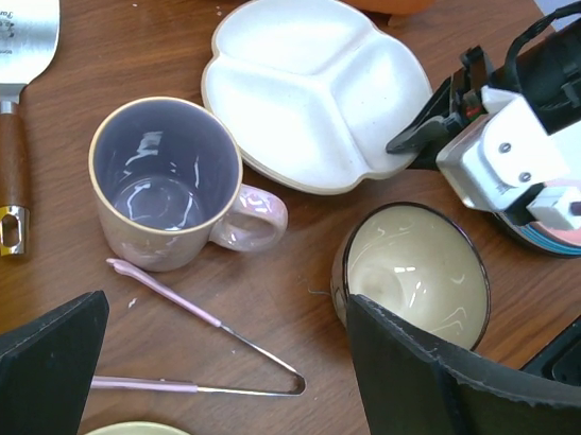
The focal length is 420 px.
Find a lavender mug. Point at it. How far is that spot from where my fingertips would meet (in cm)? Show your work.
Where the fingertips would meet: at (224, 305), depth ≈ 14.8 cm
Lavender mug: at (164, 161), depth ≈ 30.4 cm
Ahead = object depth − fingertip depth = 30.4 − 14.8 = 15.6 cm
Right of the fingertips ≈ -5.3 cm
Down from the fingertips ≈ -8.0 cm
Straight-line distance = √(ahead² + right² + down²) = √(15.6² + (-5.3)² + (-8.0)²) = 18.3 cm
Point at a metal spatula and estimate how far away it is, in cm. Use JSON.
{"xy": [1, 25], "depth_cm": 33.1}
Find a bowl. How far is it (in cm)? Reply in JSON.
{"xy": [407, 259], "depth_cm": 36.6}
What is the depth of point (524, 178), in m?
0.212
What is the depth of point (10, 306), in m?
0.297
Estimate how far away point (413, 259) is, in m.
0.364
